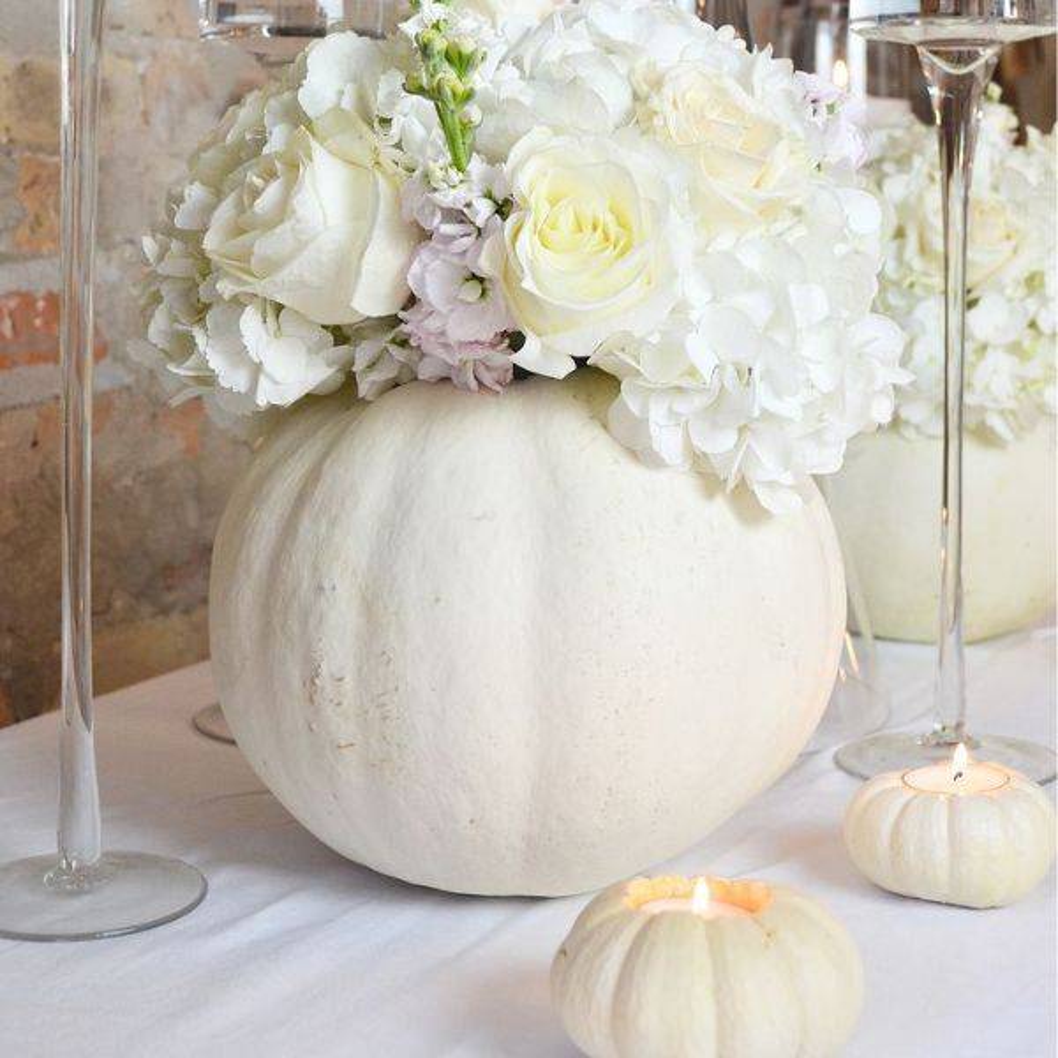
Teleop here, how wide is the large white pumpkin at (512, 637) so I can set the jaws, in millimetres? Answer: approx. 213mm
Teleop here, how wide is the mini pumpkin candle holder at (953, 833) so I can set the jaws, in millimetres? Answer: approx. 74mm
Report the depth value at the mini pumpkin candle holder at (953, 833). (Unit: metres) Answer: approx. 0.937m
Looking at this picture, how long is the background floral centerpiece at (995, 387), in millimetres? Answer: approx. 269mm
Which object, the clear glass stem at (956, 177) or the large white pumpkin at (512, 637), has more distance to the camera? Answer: the clear glass stem
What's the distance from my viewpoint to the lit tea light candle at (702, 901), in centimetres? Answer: approx. 83.1cm
